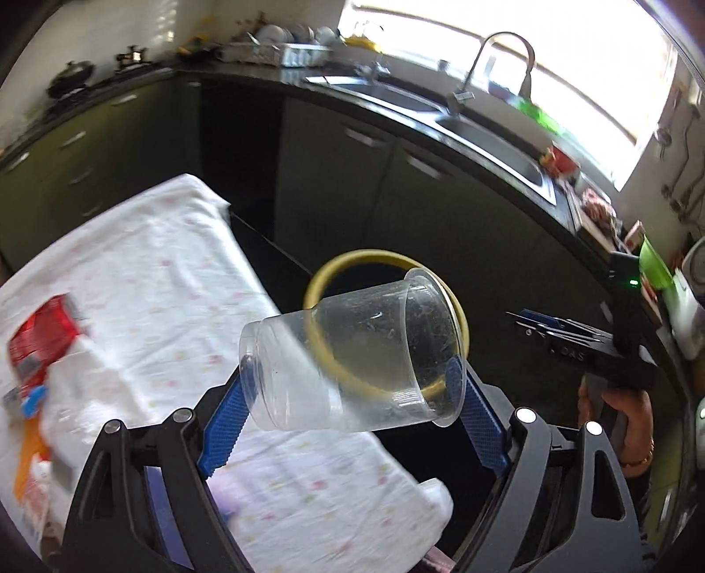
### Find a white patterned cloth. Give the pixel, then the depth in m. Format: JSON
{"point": [153, 286], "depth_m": 0.249}

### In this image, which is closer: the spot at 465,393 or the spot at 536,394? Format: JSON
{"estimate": "spot at 465,393"}

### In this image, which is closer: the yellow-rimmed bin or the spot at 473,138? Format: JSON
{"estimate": "yellow-rimmed bin"}

